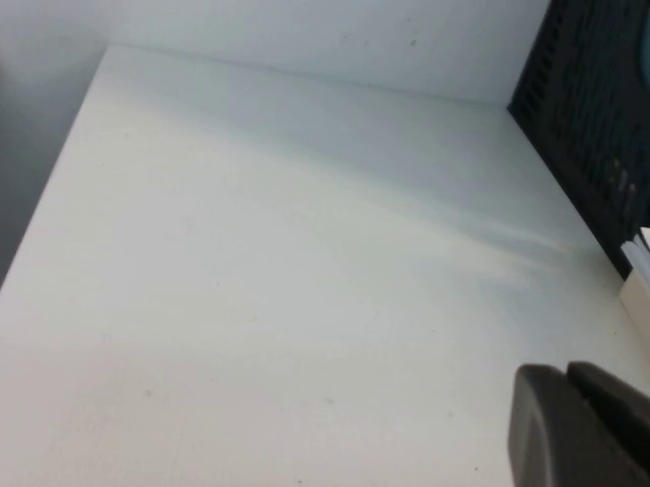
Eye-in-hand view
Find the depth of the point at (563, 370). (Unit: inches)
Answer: Roughly 13.1 inches.
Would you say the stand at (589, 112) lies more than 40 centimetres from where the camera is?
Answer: yes
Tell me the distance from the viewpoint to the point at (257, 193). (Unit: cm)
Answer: About 40.9 centimetres from the camera.
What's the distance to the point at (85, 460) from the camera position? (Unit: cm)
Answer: The point at (85, 460) sits about 24.5 centimetres away.
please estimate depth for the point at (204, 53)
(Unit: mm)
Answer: It's about 551 millimetres away.
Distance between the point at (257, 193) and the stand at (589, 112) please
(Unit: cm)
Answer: About 27.6 centimetres, straight-line.
